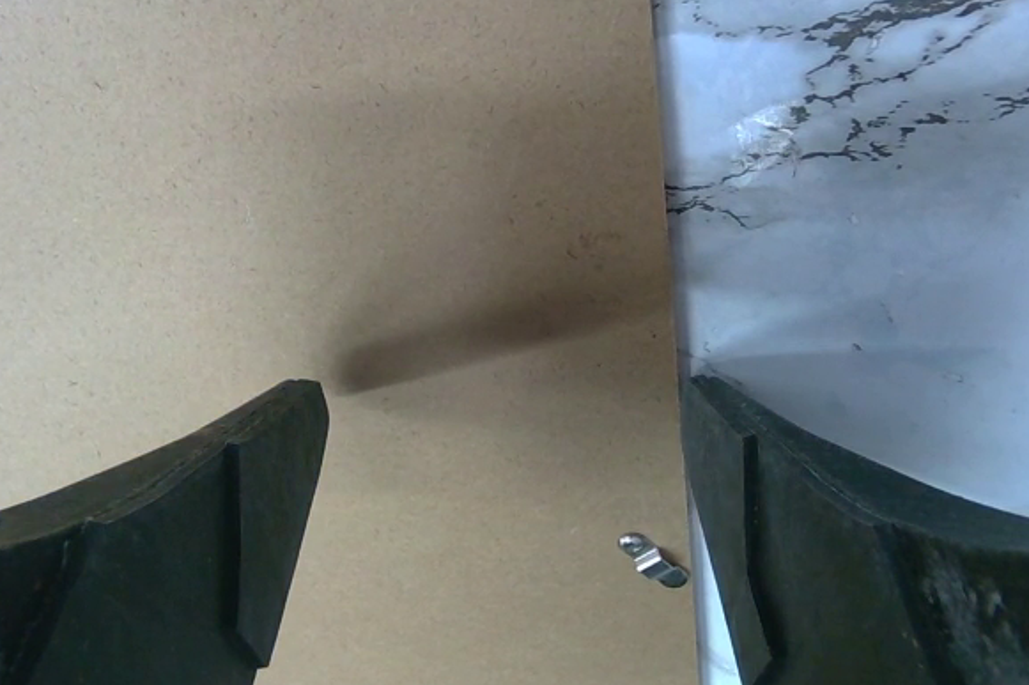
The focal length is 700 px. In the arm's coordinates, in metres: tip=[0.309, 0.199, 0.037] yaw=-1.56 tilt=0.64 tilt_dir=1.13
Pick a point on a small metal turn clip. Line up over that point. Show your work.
Small metal turn clip: at (650, 560)
Spot straight below the gripper: (536, 358)
Offset right in the picture ≈ 0.031 m
Offset up in the picture ≈ -0.059 m
Picture right, in the arm's axes = (cos(yaw), sin(yaw)) = (cos(-1.56), sin(-1.56)) = (0.011, -1.000)
Picture up, in the arm's axes = (-sin(yaw), cos(yaw)) = (1.000, 0.011)
Move = offset right * picture right + offset up * picture up = 0.031 * (0.011, -1.000) + (-0.059) * (1.000, 0.011) = (-0.059, -0.032) m
Goal = tip + move = (0.309, 0.199) + (-0.059, -0.032) = (0.250, 0.167) m
Distance to move = sqrt((-0.059)^2 + (-0.032)^2) = 0.067 m
Lined up before the move (within 0.02 m)? 0.067 >= 0.02, so no
